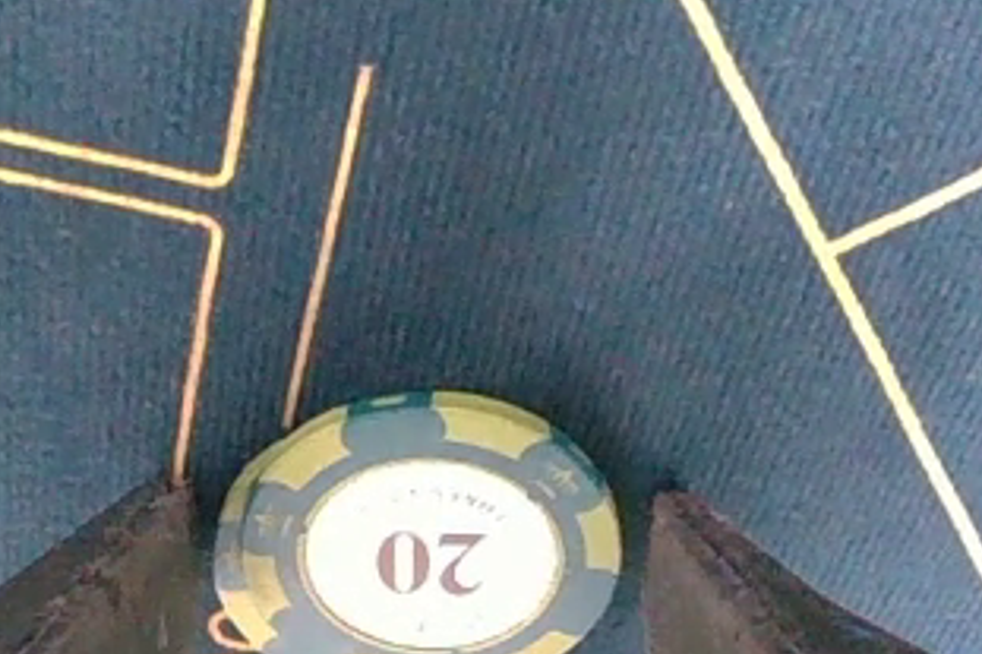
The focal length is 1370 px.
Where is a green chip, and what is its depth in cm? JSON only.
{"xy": [418, 526], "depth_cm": 14.2}
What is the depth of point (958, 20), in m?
0.115
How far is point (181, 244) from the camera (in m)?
0.130
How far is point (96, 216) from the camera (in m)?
0.129
